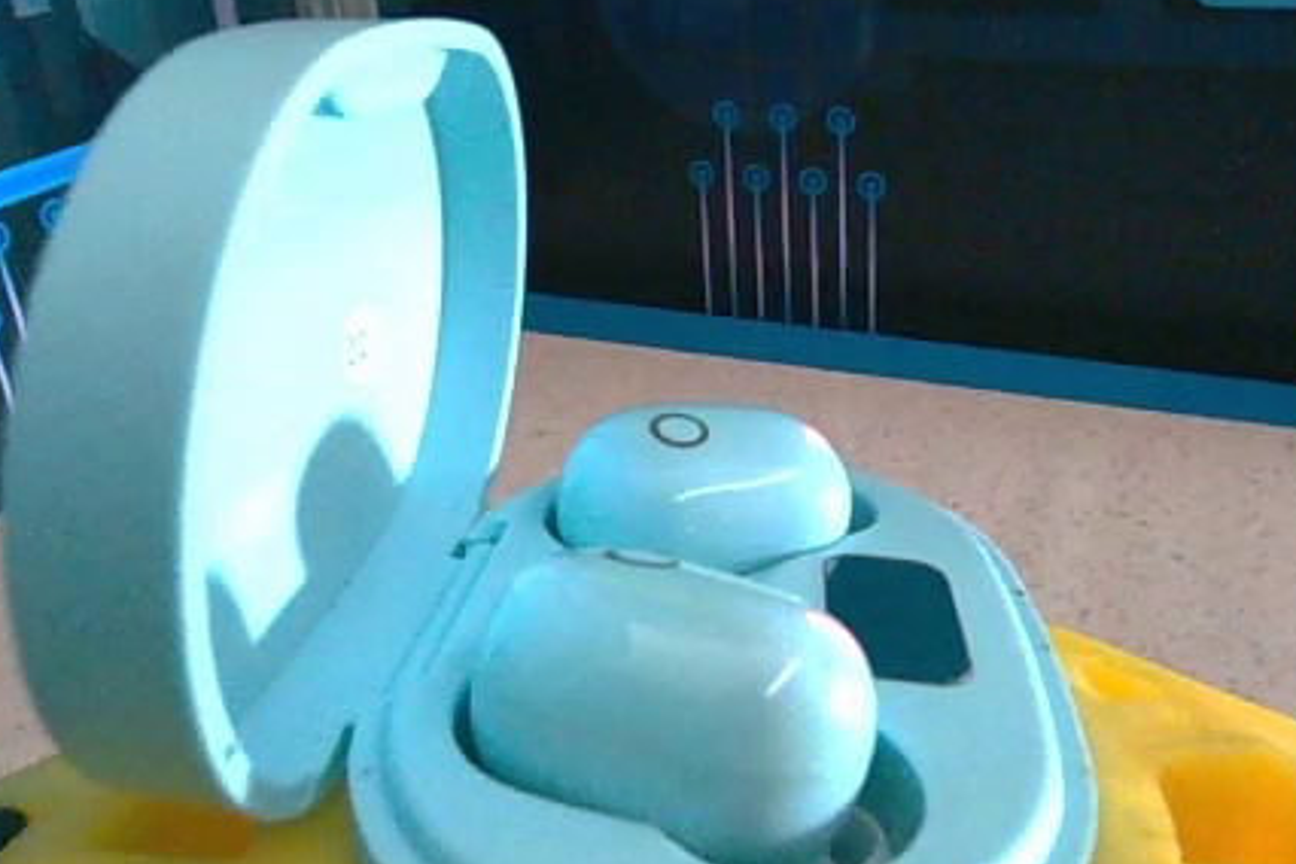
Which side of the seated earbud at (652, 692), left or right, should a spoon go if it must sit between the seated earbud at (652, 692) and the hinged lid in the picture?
left
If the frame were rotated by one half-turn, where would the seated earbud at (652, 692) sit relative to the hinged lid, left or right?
left
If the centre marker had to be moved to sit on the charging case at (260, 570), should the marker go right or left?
left
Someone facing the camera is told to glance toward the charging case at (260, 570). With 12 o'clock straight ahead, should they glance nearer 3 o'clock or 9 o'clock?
3 o'clock
